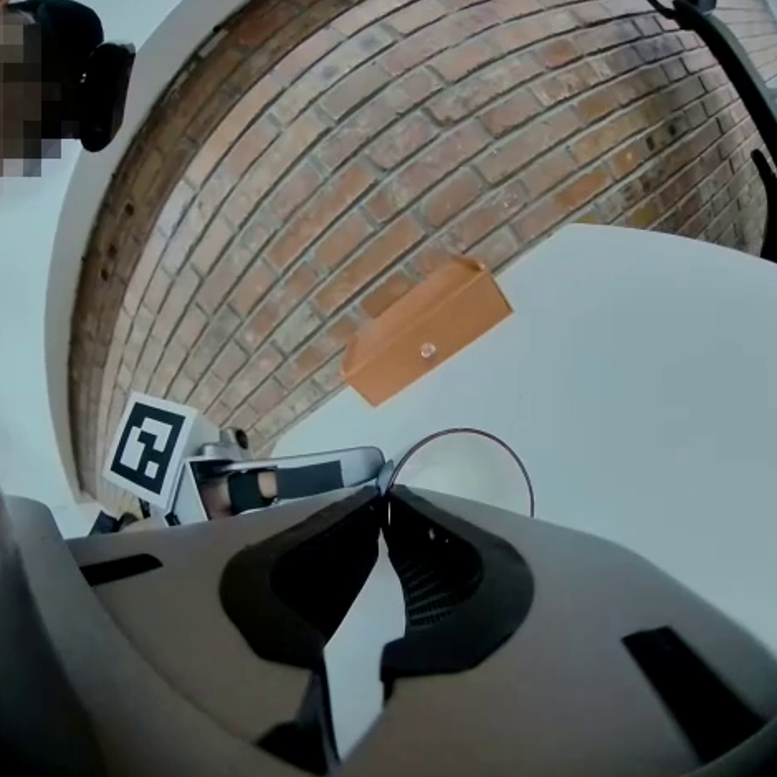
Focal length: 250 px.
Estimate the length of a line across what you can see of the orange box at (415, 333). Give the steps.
True span: about 23.5 cm
Edge pixels: (349, 382), (493, 277)
Span in the image = sqrt((493 - 349)^2 + (382 - 277)^2) = 178 px
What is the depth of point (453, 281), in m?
0.327
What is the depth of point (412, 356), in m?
0.331
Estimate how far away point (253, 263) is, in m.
0.408
